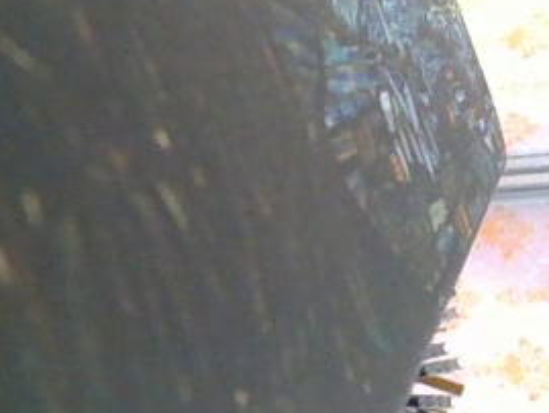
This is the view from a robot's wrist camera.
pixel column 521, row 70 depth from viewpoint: 75 cm.
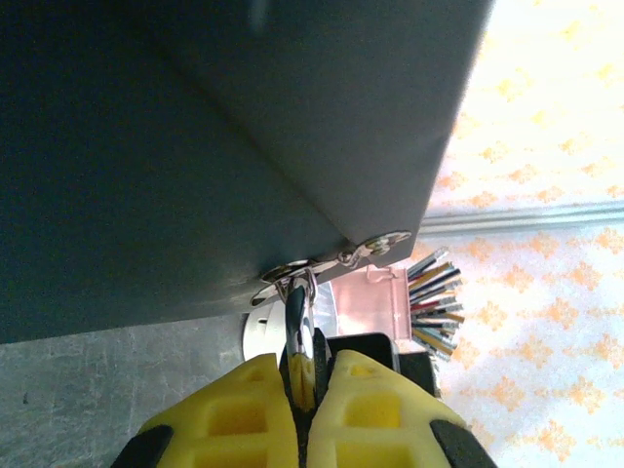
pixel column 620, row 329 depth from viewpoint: 68 cm.
